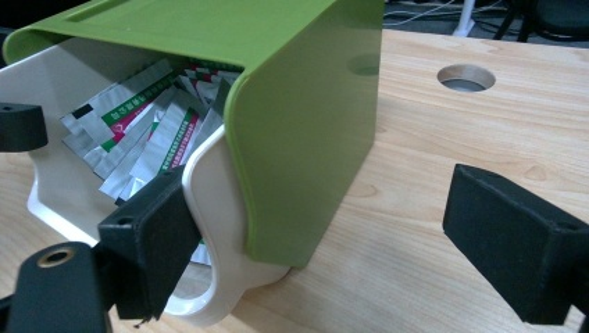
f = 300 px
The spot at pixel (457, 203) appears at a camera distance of 89mm.
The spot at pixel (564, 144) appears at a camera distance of 214mm.
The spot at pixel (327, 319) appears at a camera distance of 157mm.
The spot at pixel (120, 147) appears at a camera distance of 179mm.
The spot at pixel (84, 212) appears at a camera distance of 175mm.
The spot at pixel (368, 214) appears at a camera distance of 198mm.
